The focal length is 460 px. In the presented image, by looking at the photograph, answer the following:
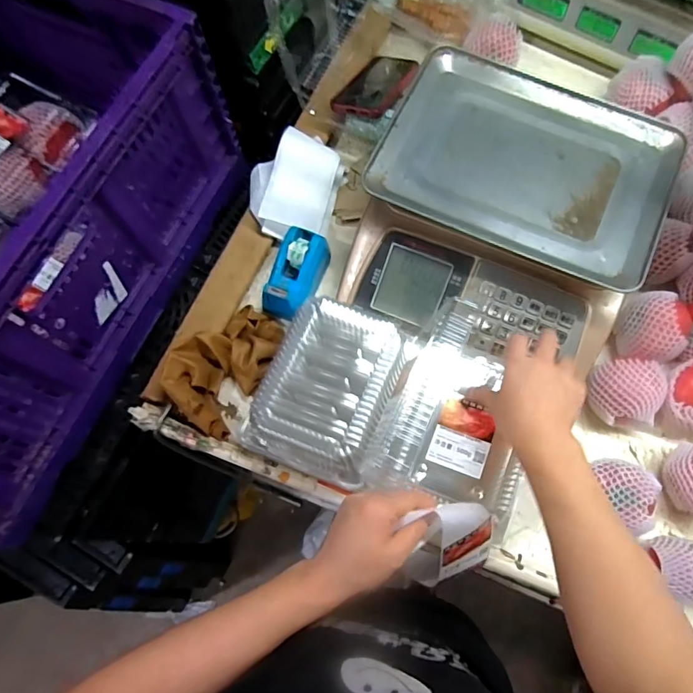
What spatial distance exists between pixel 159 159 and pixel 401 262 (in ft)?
0.992

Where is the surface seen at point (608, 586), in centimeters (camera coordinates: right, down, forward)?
(18.7, 17.1, 29.7)

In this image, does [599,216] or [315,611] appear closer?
[315,611]

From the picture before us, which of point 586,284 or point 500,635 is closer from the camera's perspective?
point 586,284

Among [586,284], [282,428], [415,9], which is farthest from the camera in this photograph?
[415,9]

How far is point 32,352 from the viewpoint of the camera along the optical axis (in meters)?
0.508

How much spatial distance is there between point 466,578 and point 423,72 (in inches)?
48.50

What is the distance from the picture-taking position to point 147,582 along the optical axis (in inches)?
34.92

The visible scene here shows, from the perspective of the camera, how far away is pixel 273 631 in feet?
1.127

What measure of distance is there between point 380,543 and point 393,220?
0.374 meters

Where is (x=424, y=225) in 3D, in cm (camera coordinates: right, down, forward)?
(9.5, -13.8, 56.4)

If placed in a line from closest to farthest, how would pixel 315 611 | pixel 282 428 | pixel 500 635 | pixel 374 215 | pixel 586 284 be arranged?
1. pixel 315 611
2. pixel 282 428
3. pixel 586 284
4. pixel 374 215
5. pixel 500 635

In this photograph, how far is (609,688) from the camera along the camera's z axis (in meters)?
0.272

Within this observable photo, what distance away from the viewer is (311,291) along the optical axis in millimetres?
619

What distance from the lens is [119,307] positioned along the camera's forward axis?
0.605 metres

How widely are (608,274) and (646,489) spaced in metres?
0.237

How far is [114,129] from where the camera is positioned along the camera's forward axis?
0.497 m

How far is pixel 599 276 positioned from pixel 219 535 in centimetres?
92.9

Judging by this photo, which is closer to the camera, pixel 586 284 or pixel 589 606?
pixel 589 606

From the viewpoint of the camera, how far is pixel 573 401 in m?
0.396

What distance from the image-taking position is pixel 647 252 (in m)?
0.497

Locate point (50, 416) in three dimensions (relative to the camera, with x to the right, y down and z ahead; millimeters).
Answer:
(-341, 86, 560)

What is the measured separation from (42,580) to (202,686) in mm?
607
